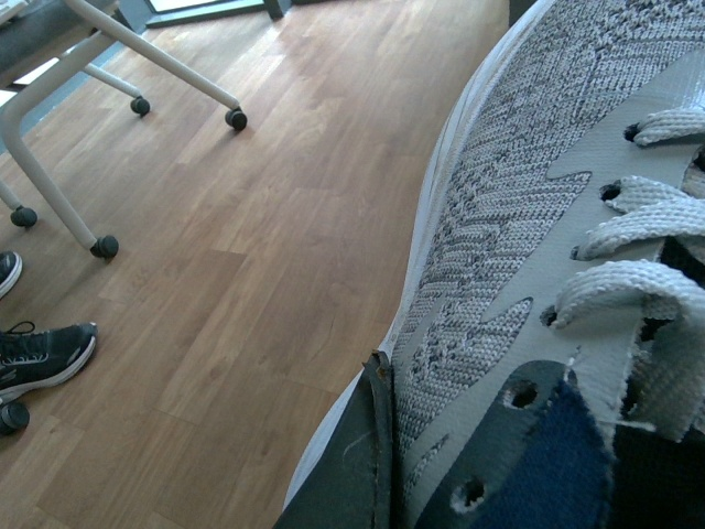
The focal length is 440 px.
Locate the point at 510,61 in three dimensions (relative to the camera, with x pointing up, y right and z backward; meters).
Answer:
(0.065, 0.049, -0.135)

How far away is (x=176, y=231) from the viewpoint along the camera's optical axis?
1.023m

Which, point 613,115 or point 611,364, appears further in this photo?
point 613,115

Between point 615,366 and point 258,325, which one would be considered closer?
point 615,366

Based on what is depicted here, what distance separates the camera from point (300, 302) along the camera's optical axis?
0.779 meters

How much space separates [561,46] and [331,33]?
4.982ft

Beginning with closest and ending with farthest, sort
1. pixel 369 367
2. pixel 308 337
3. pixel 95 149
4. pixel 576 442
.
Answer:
pixel 576 442, pixel 369 367, pixel 308 337, pixel 95 149

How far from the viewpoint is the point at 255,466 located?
624 millimetres

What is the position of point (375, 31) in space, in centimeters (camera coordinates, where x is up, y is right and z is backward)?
(74.4, 7.0, -136.0)

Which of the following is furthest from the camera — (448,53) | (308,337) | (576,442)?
(448,53)

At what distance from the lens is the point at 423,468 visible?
0.237 feet

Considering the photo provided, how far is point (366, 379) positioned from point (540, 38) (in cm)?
11.3

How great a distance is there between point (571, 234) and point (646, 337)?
2.2cm

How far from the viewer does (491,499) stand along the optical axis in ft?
0.202

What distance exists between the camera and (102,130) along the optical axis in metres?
1.562

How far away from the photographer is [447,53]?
1145 millimetres

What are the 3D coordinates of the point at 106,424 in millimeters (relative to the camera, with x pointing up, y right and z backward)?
(-265, -423, -749)

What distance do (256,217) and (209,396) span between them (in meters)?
0.403

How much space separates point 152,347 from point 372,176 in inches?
21.67

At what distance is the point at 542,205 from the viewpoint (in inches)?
3.47

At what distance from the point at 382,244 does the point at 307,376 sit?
273 millimetres

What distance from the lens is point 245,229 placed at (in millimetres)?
949
